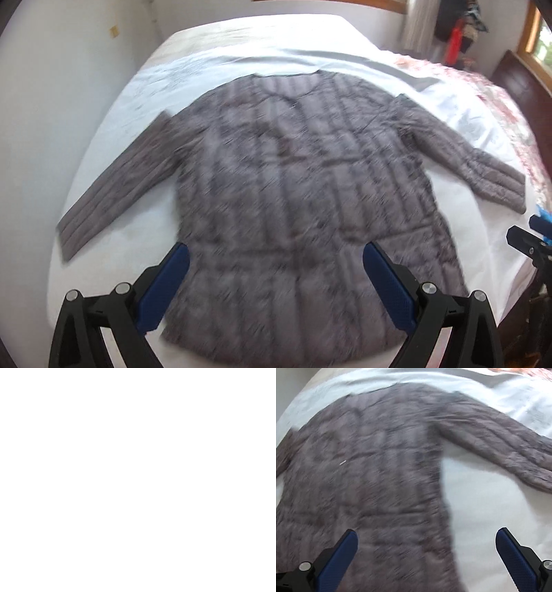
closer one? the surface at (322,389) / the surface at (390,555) surface at (390,555)
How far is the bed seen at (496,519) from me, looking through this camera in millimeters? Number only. 257
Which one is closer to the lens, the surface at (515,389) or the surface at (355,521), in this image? surface at (355,521)
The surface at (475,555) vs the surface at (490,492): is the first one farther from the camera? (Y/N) N
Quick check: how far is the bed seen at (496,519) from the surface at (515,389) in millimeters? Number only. 416
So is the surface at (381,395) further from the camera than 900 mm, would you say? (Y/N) N
